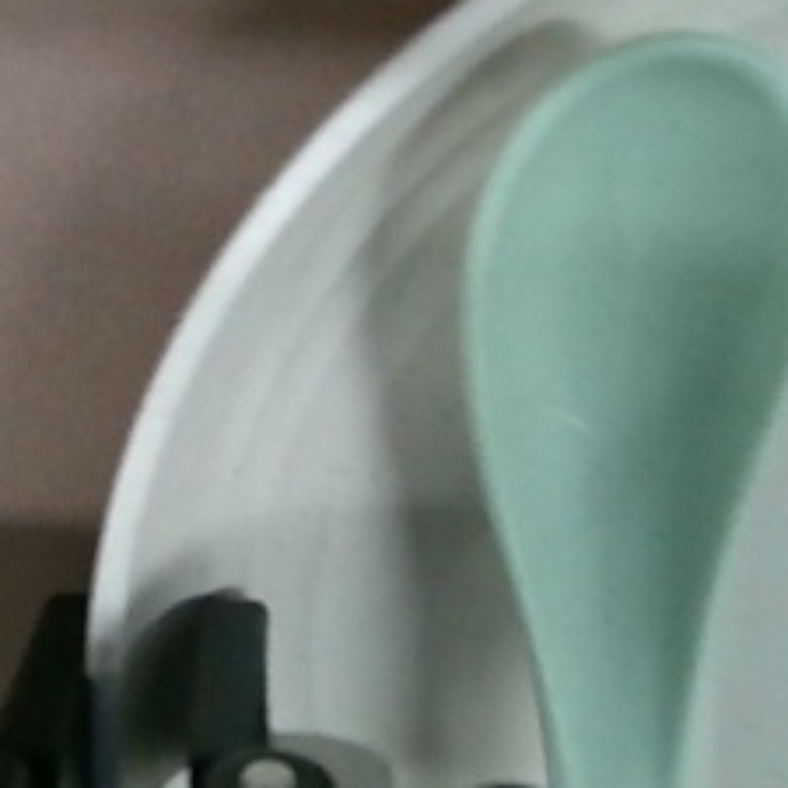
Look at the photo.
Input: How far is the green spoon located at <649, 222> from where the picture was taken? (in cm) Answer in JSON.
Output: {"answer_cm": 14.3}
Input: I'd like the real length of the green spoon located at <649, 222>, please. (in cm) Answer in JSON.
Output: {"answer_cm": 7.2}
